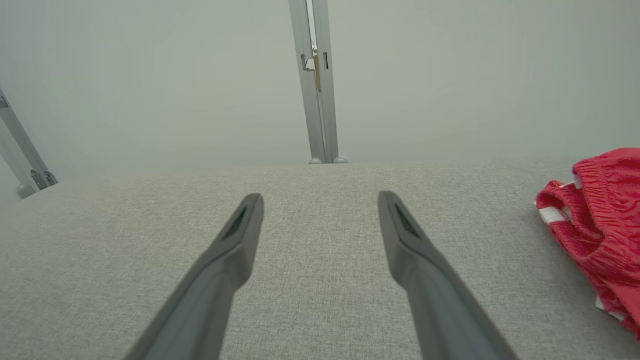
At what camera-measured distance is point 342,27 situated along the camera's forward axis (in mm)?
615

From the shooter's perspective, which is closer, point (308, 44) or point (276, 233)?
point (276, 233)

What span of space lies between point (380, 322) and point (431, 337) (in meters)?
0.163

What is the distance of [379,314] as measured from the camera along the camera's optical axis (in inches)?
8.49

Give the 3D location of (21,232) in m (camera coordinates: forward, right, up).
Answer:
(0.369, -0.417, -0.074)

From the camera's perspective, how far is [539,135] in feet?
2.158

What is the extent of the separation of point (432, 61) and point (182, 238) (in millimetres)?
594

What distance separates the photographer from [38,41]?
0.731 meters

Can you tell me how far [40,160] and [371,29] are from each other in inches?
46.21

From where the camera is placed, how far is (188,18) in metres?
0.650

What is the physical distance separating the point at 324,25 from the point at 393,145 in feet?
1.063

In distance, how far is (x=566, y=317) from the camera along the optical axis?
0.201 meters

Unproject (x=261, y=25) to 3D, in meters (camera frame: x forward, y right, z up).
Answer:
(0.636, -0.133, 0.349)

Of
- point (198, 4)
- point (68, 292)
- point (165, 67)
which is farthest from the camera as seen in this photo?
point (165, 67)

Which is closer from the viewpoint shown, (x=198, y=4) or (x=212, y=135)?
(x=198, y=4)

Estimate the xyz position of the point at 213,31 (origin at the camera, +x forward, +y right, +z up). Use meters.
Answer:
(0.656, -0.252, 0.349)

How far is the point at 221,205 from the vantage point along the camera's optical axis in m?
0.365

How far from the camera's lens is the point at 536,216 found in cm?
29.5

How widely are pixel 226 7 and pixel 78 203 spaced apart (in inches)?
19.71

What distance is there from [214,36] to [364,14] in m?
0.349

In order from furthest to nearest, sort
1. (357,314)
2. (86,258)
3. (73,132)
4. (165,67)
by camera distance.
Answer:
(73,132) → (165,67) → (86,258) → (357,314)

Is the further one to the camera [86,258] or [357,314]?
[86,258]

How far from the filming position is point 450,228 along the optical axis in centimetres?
28.8
